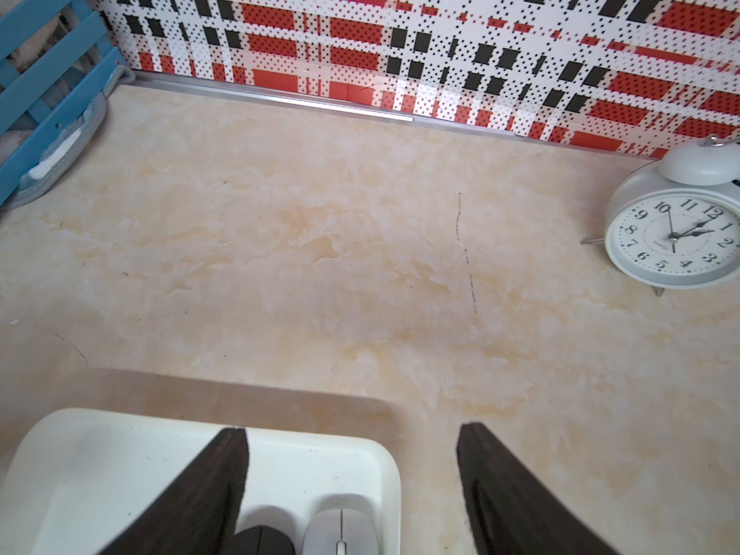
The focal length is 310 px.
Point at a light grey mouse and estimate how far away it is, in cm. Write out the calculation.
Position in the image: (341, 533)
Edge pixels: (305, 531), (375, 531)
Apparent span = 375 - 305 = 70 px
Actual span ≈ 5.1 cm
Depth = focal length · actual span / apparent span = 310 · 5.1 / 70 = 22.6 cm
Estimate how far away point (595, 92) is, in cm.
40.8
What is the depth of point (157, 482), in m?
0.245
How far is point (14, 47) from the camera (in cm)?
31.7
